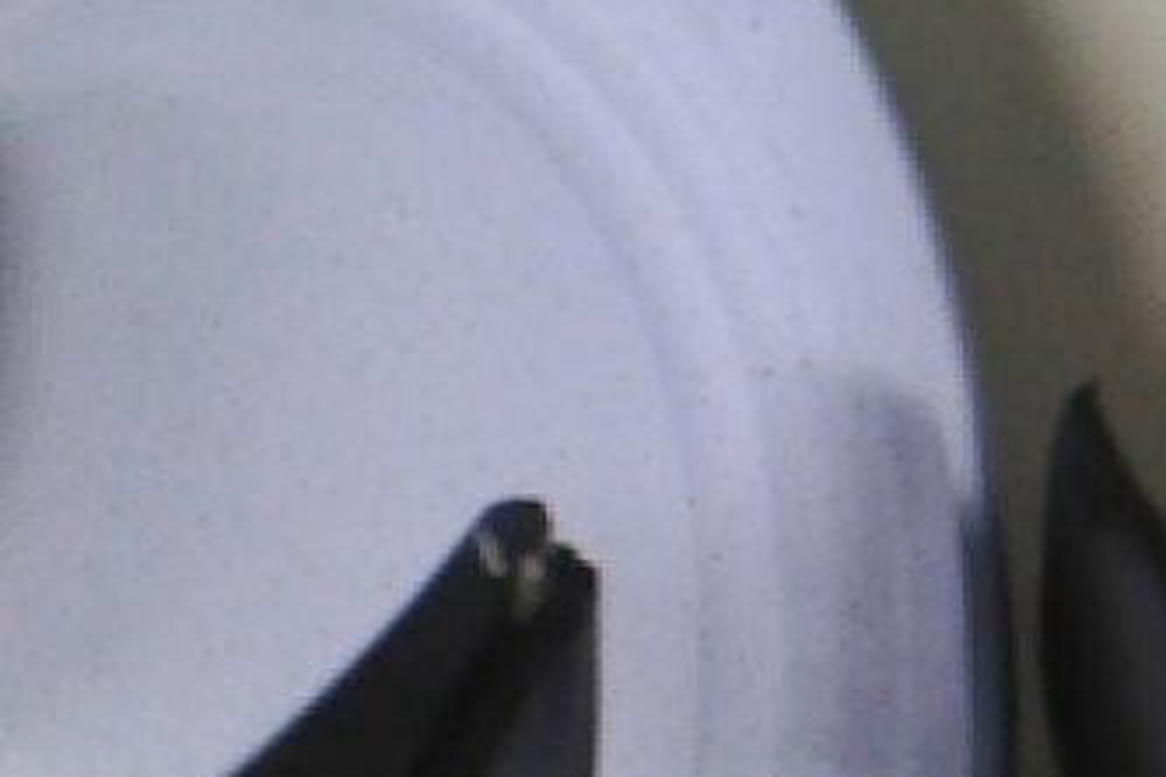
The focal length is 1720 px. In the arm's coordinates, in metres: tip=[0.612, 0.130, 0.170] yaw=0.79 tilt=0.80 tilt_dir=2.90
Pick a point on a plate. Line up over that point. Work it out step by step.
Plate: at (313, 117)
Going straight down, the gripper lands at: (918, 623)
Error right in the picture ≈ -0.075 m
Error up in the picture ≈ 0.057 m
Picture right, in the arm's axes = (cos(yaw), sin(yaw)) = (cos(0.79), sin(0.79)) = (0.704, 0.710)
Picture up, in the arm's axes = (-sin(yaw), cos(yaw)) = (-0.710, 0.704)
Move = error right × picture right + error up × picture up = -0.075 × (0.704, 0.710) + 0.057 × (-0.710, 0.704) = (-0.093, -0.013) m
Target = tip + move = (0.612, 0.130) + (-0.093, -0.013) = (0.519, 0.117) m
Length of the move = √((-0.093)² + (-0.013)²) = 0.094 m
Lined up before moving (within 0.02 m)? 0.094 ≥ 0.02, so no
